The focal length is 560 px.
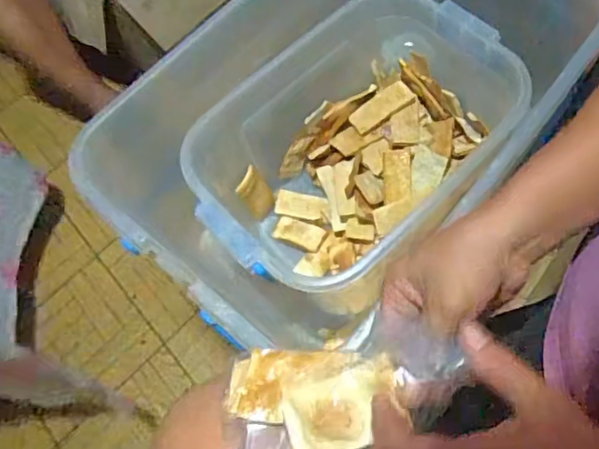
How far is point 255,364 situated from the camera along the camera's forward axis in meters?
0.40

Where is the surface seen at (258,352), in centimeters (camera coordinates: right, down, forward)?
(-2.3, 8.4, 40.6)

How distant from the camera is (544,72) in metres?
0.68

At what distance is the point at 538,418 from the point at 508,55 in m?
0.41

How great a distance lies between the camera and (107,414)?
3.186 ft

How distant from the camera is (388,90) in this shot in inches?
26.82

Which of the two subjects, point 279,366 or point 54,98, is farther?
point 54,98

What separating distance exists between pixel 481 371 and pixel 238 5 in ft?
1.51

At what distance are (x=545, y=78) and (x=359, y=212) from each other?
31.3 cm

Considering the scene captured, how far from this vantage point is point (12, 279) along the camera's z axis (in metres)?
1.00

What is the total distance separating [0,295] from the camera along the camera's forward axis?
96.7cm

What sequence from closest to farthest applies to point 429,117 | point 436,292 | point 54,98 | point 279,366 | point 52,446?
point 436,292 → point 279,366 → point 429,117 → point 52,446 → point 54,98

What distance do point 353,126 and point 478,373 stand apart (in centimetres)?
43.4

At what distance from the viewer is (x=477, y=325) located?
0.32 meters

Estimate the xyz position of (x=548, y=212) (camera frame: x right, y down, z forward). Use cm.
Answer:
(15.3, -0.7, 32.3)

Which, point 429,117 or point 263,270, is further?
point 429,117

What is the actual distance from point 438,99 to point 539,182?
36.6cm

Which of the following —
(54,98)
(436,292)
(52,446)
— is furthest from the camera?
(54,98)

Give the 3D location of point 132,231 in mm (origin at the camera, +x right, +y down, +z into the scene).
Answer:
(-131, 1, 497)

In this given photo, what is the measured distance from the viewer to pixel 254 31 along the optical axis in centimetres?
63.1

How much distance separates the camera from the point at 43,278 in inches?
41.66

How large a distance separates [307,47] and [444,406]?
437 millimetres
